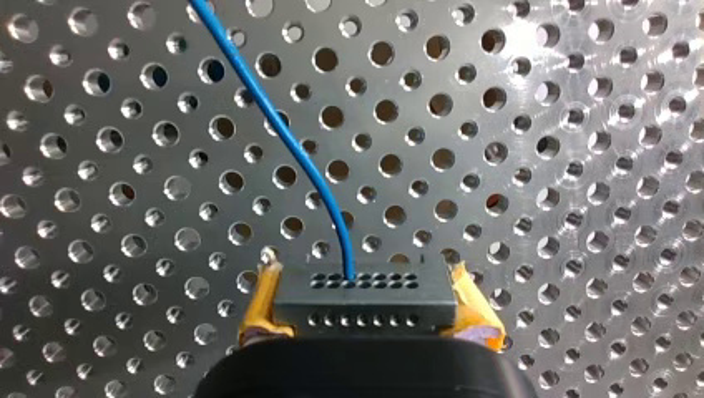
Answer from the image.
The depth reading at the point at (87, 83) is 6.9 in.
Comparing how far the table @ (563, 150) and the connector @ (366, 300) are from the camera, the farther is the table.
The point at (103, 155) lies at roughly 7.2 in from the camera.
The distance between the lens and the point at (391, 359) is 3.1 in.
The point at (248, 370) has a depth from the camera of 3.0 in.
